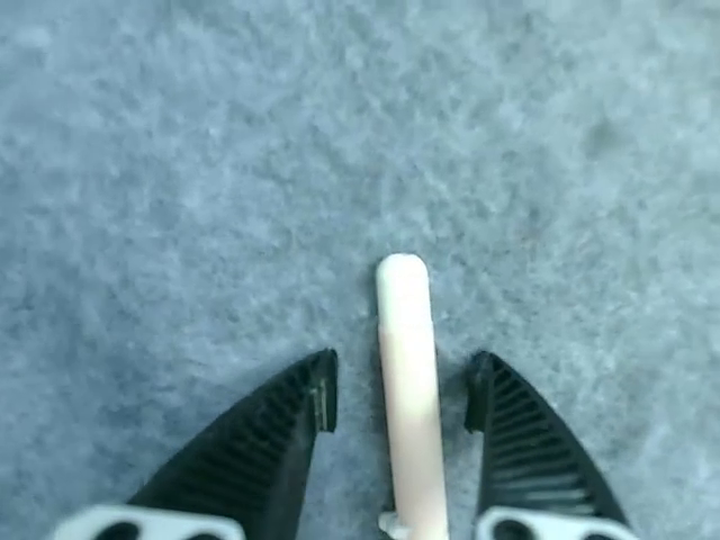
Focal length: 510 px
**Question:** Range to the spot at (135, 313)?
**Answer:** roughly 5.0 inches

**Question:** What is the depth value of the spot at (178, 104)?
**Answer:** roughly 4.6 inches

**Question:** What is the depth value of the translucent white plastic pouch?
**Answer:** translucent white plastic pouch not found

**Question:** From the camera, how far is the cream pen?
**Answer:** roughly 4.7 inches

